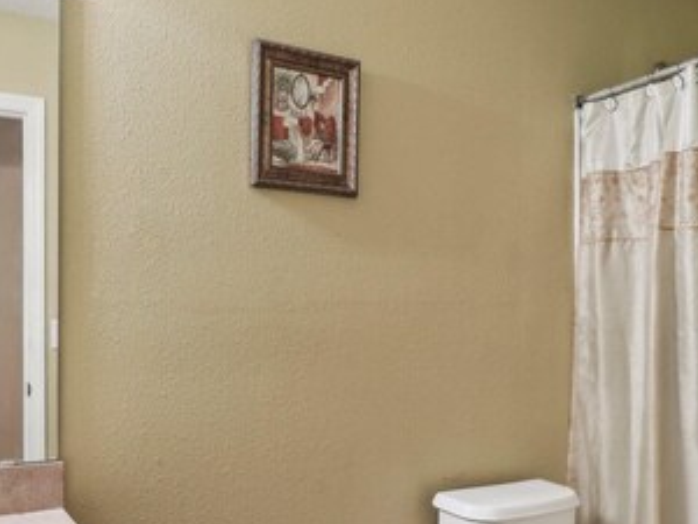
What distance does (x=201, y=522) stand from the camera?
158 cm

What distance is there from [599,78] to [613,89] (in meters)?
0.20

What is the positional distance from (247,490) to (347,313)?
543 mm

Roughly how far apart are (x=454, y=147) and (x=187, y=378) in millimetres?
1066

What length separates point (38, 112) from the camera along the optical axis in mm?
1459

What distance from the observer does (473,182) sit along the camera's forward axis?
7.09 ft

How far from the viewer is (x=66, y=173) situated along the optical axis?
4.87ft

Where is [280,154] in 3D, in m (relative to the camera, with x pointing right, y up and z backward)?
(-0.18, 0.27, -1.77)

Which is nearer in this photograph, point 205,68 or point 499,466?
point 205,68

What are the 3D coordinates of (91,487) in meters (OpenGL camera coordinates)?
(-0.59, -0.52, -1.45)

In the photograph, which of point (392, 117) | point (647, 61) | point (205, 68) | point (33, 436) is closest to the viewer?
point (33, 436)

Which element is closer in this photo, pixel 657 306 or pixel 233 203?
pixel 233 203

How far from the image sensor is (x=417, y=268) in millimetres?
2019

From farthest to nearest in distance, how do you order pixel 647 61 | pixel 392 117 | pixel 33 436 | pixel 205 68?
pixel 647 61
pixel 392 117
pixel 205 68
pixel 33 436

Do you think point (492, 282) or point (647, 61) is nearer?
point (492, 282)

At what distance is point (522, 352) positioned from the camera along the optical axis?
7.29 feet

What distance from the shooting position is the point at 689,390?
2032mm

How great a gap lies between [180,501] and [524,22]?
1779mm

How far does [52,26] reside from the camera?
1.49 metres

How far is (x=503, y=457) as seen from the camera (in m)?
2.14

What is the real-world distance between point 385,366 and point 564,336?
709 mm

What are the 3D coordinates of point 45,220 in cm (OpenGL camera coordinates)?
(-67, 9, -144)

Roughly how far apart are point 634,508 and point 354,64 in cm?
153
